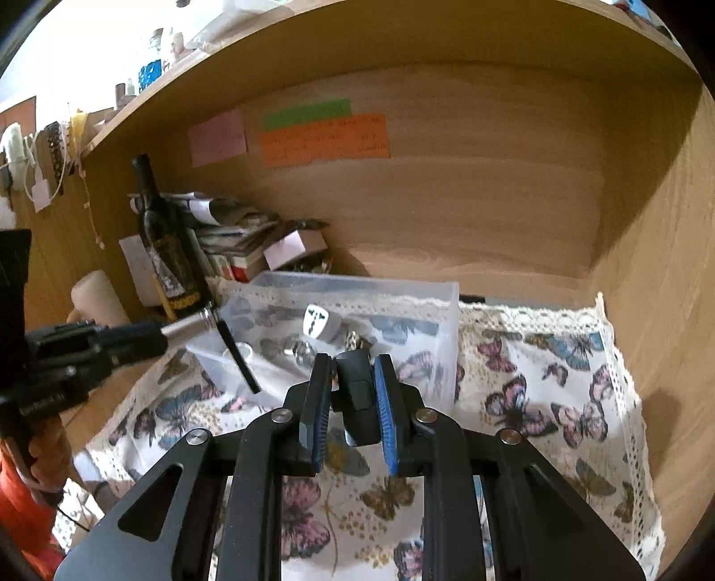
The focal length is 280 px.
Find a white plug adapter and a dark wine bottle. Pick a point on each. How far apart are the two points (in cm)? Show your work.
White plug adapter: at (317, 322), depth ≈ 32.4 cm
Dark wine bottle: at (165, 250), depth ≈ 32.5 cm
Offset in the image plane ≈ 24.4 cm
Depth offset = 32.5 − 32.4 = 0.1 cm
Total distance = √(offset in the image plane² + depth offset²) = √(24.4² + 0.1²) = 24.4 cm
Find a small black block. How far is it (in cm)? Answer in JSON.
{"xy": [356, 402], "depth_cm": 11.0}
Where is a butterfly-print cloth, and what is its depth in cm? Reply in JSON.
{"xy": [536, 402], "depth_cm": 21.7}
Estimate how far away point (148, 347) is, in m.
0.136
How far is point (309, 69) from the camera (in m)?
0.243
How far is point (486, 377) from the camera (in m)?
0.257
